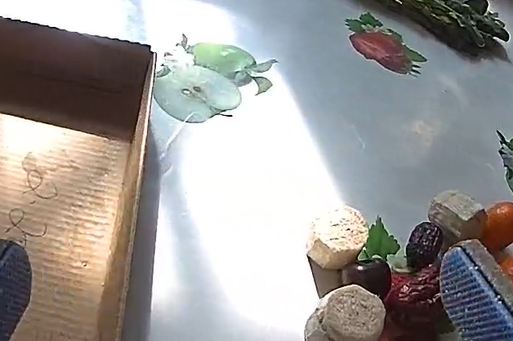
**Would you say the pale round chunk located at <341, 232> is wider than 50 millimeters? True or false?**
False

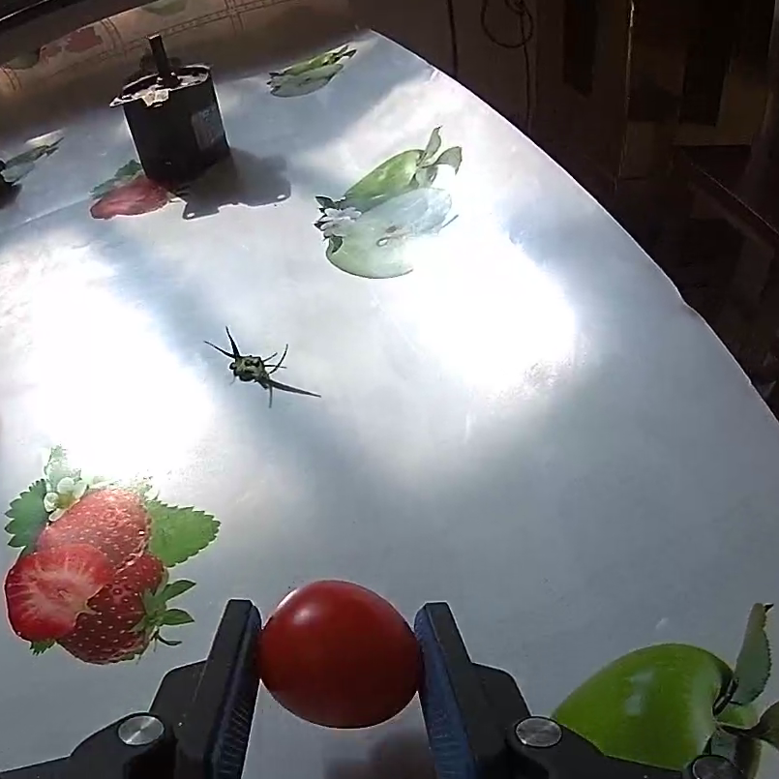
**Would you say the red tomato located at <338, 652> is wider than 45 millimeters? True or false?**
False

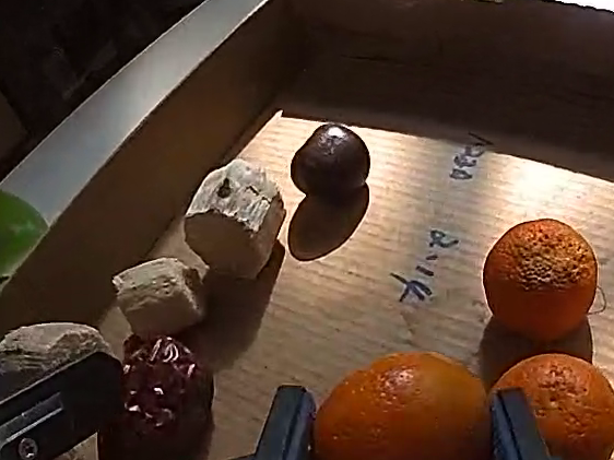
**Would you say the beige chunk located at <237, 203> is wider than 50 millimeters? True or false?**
False

